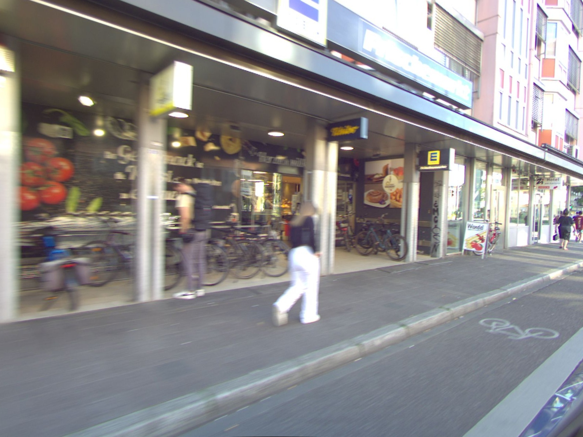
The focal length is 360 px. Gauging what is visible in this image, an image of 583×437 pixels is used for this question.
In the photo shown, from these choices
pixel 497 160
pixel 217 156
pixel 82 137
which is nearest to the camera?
pixel 82 137

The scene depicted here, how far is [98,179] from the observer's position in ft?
23.2

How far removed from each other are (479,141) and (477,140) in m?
0.15

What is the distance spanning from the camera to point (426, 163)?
361 inches

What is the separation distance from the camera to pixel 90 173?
6.98 metres

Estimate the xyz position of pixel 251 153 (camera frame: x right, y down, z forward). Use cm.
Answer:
(-107, -166, 954)

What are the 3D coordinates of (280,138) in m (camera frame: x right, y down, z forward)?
(-0.32, -2.11, 9.84)

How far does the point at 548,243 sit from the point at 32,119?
751 inches

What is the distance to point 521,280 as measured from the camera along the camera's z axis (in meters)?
7.85

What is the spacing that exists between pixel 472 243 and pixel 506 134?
3201mm

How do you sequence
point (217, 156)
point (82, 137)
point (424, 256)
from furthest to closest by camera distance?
point (424, 256), point (217, 156), point (82, 137)

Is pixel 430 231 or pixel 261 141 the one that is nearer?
pixel 261 141

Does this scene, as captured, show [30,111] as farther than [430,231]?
No

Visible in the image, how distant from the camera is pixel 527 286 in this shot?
7766mm

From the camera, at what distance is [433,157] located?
905 centimetres

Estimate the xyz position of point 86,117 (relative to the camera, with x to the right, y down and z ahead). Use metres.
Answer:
(-4.01, -1.90, 6.86)

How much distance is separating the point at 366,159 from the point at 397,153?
1179 millimetres

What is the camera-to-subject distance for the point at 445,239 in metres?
10.6

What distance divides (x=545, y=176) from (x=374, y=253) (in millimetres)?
10301

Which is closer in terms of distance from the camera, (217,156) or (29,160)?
(29,160)

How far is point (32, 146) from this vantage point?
248 inches

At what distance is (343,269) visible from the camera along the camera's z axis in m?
7.80

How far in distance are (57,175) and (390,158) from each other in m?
9.22
